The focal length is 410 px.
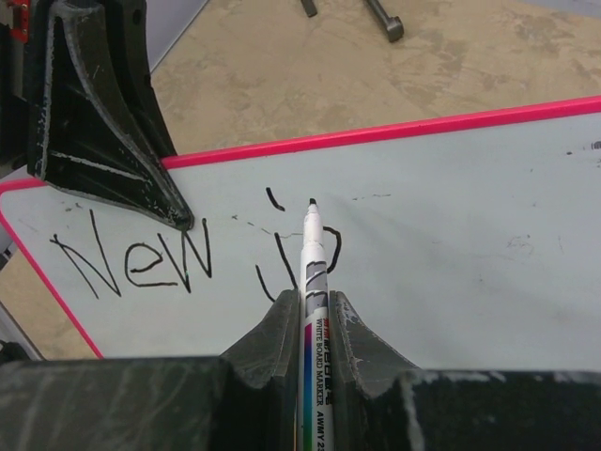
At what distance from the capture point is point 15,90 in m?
0.188

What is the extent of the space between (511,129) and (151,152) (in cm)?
17.5

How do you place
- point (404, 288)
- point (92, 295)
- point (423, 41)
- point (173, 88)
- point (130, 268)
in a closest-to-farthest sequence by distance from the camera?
point (404, 288) < point (130, 268) < point (92, 295) < point (423, 41) < point (173, 88)

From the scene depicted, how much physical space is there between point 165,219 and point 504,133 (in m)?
0.181

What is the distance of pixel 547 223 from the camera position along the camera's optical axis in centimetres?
18.2

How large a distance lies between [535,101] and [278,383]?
1.528 ft

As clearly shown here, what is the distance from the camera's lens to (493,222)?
0.621 ft

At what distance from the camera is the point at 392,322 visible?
23.8 cm

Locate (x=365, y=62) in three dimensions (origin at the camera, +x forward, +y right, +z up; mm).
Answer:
(530, 86, 213)

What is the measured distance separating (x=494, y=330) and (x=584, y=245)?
0.067 m

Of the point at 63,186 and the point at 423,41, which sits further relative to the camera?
the point at 423,41

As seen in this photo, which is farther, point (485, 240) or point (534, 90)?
point (534, 90)

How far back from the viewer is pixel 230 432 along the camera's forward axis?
4.6 centimetres

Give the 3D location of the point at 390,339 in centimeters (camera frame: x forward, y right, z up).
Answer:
(24.5, 5.5, -7.0)

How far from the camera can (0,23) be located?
0.168 meters

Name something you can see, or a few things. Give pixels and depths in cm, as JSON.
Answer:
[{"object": "marker", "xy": [313, 272], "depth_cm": 14.4}, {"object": "whiteboard", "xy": [499, 244], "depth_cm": 19.5}]

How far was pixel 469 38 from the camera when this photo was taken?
48.3 cm

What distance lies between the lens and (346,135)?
0.189 metres
